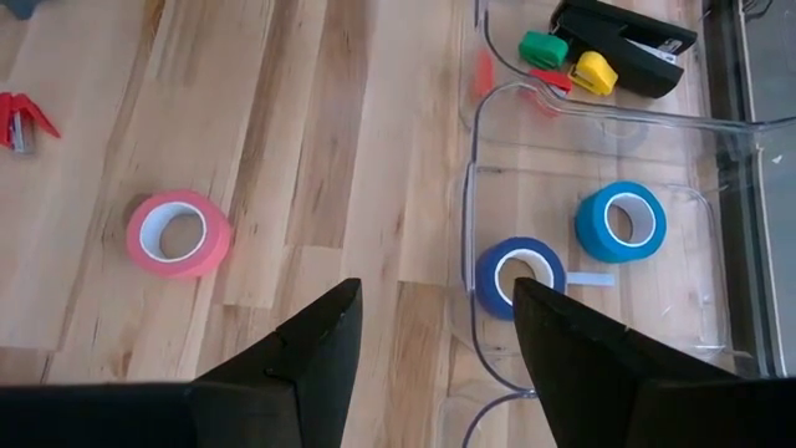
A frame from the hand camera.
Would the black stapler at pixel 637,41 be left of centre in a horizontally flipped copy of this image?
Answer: yes
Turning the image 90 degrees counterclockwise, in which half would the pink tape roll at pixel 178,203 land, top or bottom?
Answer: bottom
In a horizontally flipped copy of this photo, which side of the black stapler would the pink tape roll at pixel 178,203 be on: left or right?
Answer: right
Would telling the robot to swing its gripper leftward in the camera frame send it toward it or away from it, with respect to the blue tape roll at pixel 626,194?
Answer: away from it
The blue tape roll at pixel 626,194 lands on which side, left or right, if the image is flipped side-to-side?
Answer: left
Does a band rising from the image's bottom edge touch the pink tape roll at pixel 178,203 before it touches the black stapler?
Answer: yes
